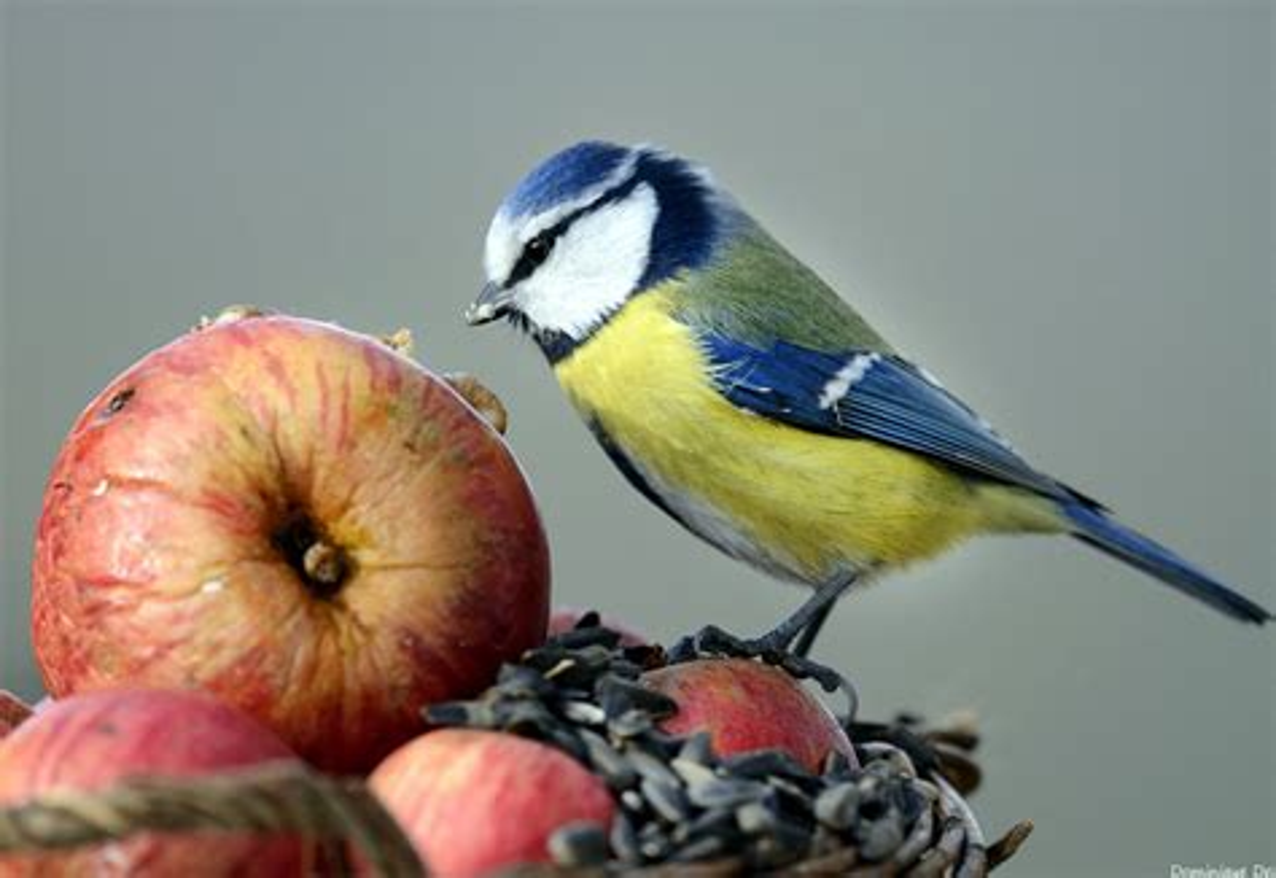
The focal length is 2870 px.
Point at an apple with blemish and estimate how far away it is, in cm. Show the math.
Position in the image: (286, 537)
Endpoints: (44, 504), (545, 569)
Size in pixels = sqrt((545 - 44)^2 + (569 - 504)^2) = 505 px
True size: about 6.8 cm
Depth = focal length * true size / size in pixels = 2870 * 6.8 / 505 = 38.6 cm
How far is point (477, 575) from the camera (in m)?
0.391
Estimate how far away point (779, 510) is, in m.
0.477
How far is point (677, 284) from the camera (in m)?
0.501
